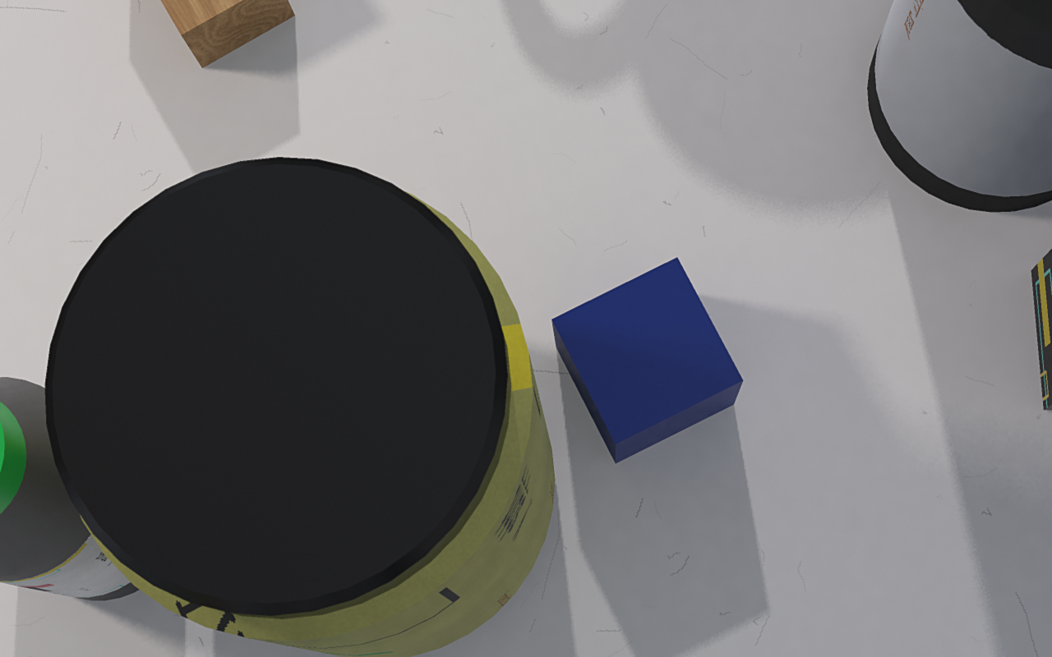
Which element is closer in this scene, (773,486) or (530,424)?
(530,424)

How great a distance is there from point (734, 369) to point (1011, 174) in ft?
0.277

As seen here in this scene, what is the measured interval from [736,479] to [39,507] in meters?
0.179

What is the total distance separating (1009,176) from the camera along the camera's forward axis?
0.436 meters

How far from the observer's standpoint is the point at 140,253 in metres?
0.317

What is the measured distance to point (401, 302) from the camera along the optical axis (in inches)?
12.31

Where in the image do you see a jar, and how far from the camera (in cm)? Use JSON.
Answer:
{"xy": [302, 411], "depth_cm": 30.9}

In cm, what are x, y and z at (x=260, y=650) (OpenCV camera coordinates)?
(-6.8, 8.2, 45.2)

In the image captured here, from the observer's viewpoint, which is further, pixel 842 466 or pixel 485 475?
pixel 842 466

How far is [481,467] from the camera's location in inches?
12.07

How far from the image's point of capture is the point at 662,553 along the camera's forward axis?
1.483 ft

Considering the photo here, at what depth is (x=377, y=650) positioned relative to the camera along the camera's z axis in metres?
0.393

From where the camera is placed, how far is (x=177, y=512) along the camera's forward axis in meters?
0.307

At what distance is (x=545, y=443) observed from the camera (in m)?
0.388

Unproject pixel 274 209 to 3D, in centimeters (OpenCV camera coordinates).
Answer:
(-4.5, -2.1, 31.7)

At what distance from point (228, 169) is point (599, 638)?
0.599 feet

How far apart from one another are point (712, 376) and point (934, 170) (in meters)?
0.083

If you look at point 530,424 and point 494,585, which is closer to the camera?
point 530,424
